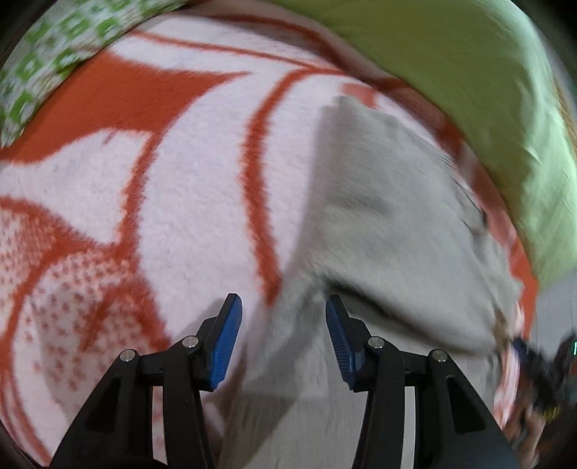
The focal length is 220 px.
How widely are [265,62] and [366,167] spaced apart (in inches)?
6.51

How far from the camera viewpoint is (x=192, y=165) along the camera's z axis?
0.14 metres

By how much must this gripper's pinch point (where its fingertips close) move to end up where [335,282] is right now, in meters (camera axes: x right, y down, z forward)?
(0.031, -0.010, 0.001)

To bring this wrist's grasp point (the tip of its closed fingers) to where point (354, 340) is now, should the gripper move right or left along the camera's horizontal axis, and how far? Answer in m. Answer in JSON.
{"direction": "right", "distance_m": 0.028}

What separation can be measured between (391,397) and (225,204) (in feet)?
0.45

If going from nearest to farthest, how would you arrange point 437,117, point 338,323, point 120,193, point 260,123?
point 338,323
point 120,193
point 260,123
point 437,117

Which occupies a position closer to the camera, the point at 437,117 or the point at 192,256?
the point at 192,256

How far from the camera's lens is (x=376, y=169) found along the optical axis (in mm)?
165

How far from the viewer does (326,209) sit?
15.2 centimetres

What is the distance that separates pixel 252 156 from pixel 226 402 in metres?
0.17

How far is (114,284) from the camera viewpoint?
0.10 m

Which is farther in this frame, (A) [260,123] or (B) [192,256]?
(A) [260,123]

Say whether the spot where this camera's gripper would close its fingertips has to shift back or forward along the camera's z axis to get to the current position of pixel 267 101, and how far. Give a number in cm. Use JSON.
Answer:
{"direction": "forward", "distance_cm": 4.3}

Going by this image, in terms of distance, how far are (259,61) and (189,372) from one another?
270 mm

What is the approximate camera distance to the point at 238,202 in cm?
14.6

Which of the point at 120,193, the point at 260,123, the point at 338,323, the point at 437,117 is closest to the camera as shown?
the point at 338,323

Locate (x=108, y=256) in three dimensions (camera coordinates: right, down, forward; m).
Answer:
(-0.110, 0.010, 0.108)

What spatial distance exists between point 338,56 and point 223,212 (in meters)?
0.30

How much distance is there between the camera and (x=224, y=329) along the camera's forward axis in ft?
0.29

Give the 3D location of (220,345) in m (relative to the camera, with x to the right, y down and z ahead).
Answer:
(-0.026, 0.042, 0.080)

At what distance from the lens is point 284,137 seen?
0.553 ft

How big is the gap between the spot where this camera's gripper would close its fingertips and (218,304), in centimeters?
4.0

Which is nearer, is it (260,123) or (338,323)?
(338,323)

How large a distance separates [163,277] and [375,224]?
0.14 metres

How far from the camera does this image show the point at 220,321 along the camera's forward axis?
0.09 m

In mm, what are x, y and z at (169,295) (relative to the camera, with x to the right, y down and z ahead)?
(-69, 32, 118)

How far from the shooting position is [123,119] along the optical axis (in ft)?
0.41
